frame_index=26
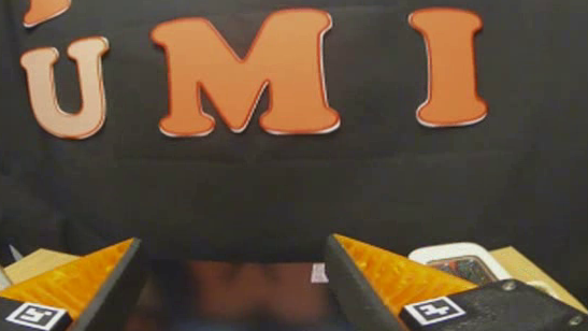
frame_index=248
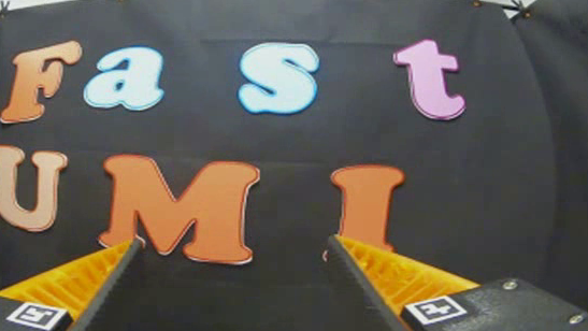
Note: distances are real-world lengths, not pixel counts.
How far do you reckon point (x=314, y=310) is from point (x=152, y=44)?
around 909 mm
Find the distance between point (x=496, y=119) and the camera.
around 888 mm
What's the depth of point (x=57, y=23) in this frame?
around 886 mm
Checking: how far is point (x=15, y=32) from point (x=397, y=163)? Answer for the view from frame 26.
around 1116 mm
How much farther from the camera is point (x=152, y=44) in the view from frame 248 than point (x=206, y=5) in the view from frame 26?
196 mm
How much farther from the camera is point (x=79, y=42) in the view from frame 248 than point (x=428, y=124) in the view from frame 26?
154 mm
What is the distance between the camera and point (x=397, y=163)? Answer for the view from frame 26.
around 744 mm
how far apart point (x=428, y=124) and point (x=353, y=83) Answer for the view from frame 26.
around 193 mm
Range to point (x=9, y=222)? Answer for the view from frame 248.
around 769 mm
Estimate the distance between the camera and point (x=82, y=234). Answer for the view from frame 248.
around 769 mm
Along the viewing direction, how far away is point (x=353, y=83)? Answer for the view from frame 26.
around 705 mm
